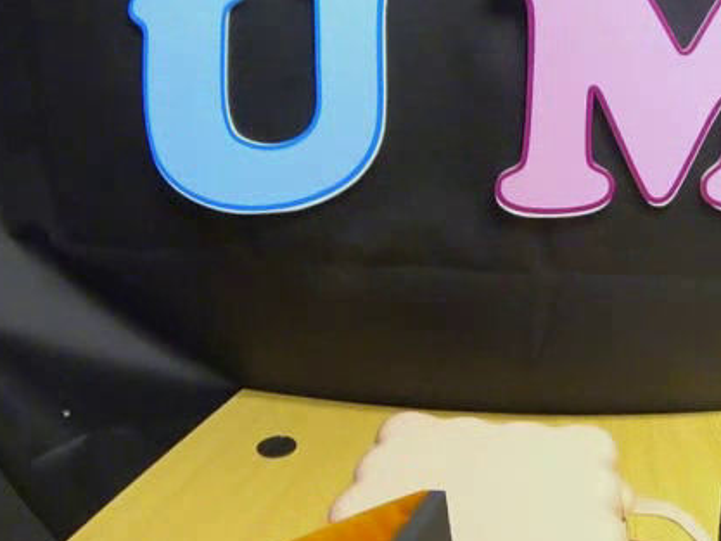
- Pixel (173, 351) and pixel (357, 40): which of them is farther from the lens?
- Pixel (173, 351).
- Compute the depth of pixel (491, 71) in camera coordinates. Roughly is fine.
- 50 centimetres.
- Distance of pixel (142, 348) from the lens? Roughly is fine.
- 80 centimetres.
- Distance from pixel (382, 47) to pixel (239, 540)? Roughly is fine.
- 57 centimetres.
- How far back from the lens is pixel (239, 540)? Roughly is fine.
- 52 centimetres.
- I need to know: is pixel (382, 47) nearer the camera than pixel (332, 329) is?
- Yes.
